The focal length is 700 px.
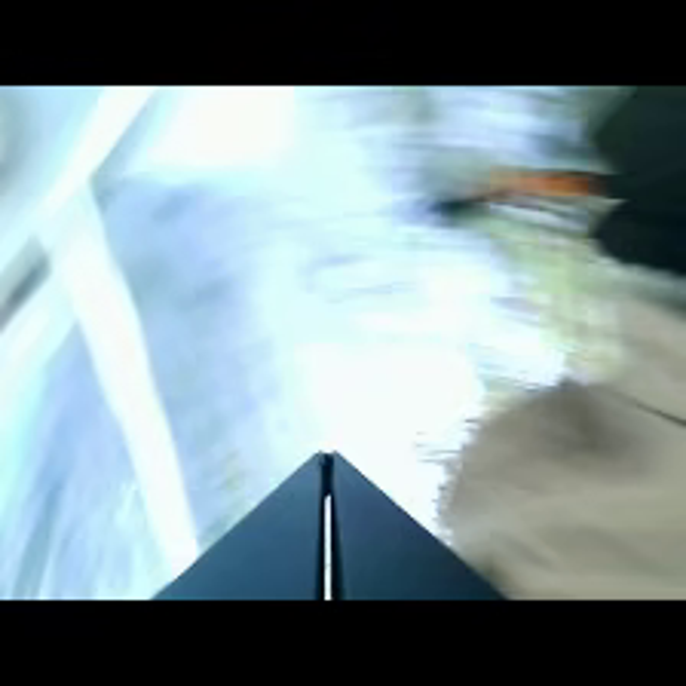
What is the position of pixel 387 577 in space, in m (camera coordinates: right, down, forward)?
(0.013, 0.030, 0.106)

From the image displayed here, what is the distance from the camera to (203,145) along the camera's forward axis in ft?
2.792

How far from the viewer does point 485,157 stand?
2.159ft

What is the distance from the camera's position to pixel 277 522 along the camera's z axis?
0.126 meters

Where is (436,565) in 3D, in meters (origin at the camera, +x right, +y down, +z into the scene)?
(0.022, 0.029, 0.110)

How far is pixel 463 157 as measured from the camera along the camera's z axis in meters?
0.673

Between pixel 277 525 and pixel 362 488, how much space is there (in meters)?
0.025

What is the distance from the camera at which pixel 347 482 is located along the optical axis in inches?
5.79

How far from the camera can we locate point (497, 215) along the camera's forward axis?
0.642 m

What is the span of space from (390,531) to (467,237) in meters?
0.578

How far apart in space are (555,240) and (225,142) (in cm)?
42.9

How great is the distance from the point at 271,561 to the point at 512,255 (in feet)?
1.869

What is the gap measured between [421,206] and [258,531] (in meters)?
0.621

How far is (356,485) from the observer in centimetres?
14.5

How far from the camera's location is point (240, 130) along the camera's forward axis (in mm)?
850

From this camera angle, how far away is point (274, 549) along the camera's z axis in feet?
0.376

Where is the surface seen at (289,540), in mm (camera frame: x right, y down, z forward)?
(-2, 27, 119)
